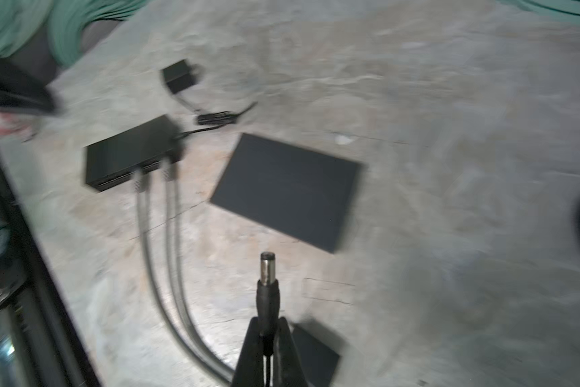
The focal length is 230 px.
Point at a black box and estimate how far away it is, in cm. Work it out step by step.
Location: (135, 149)
Opposite edges: (85, 172), (175, 135)
Size in pixels = √((175 − 85)² + (172 − 135)²) = 97 px
Actual size ≈ 14.4 cm
Distance from the camera = focal length × actual size / size in pixels = 230 × 14.4 / 97 = 34.1 cm
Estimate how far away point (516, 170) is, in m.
0.25
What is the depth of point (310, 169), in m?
0.27
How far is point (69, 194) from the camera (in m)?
0.36
